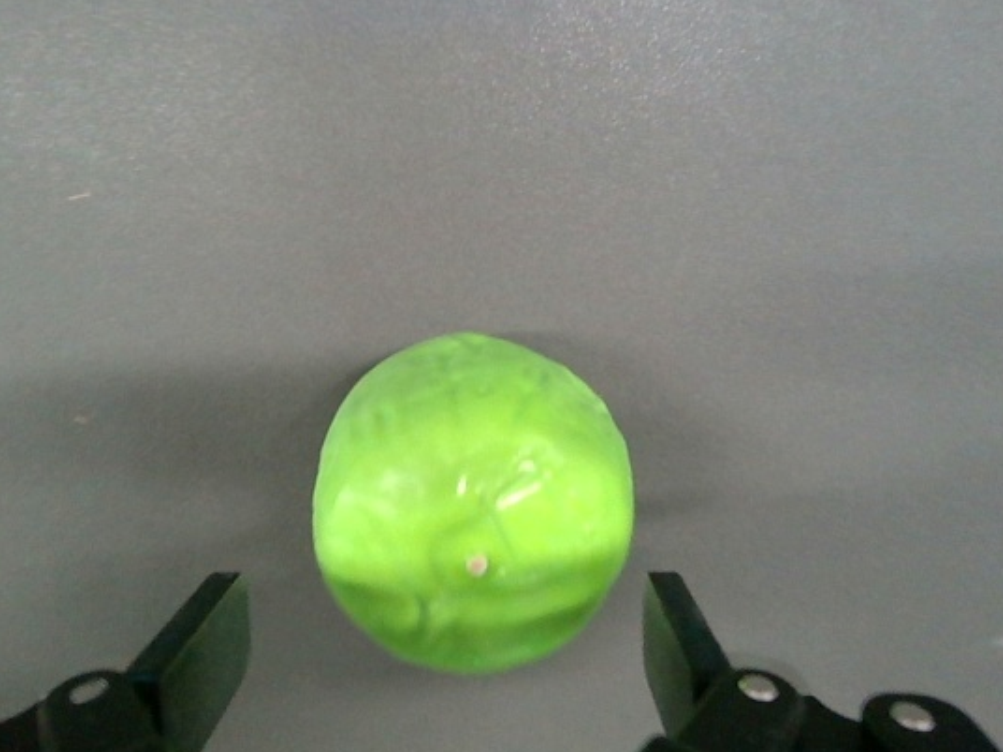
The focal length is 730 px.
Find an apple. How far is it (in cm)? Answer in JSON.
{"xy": [474, 494], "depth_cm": 13.2}
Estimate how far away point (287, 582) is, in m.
0.216
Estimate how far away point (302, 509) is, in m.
0.212
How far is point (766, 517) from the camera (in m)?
0.216
